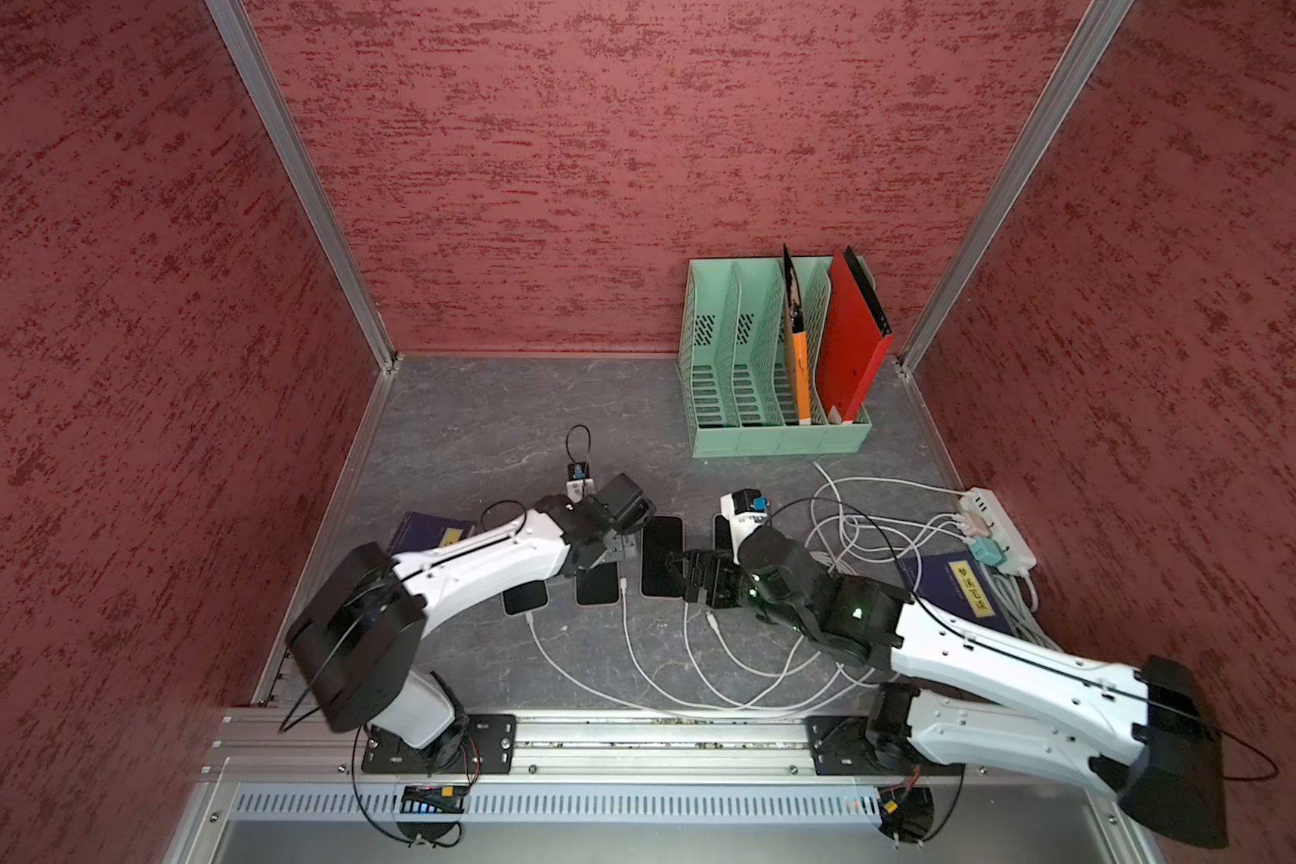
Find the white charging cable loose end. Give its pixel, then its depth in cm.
(741, 663), 82.0 cm
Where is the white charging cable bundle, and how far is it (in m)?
(853, 519), 0.938 m
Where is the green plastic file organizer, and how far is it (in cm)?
(740, 397), 115.5 cm
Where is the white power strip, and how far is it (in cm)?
(1019, 558), 90.0 cm
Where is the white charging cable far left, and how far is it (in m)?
(558, 669), 0.818 m
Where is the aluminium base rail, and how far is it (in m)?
(654, 797), 0.719 m
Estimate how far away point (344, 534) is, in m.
0.974
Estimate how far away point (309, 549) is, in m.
0.990
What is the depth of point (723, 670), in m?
0.824
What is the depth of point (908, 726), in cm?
63.6
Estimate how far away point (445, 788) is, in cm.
72.6
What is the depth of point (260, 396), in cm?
84.1
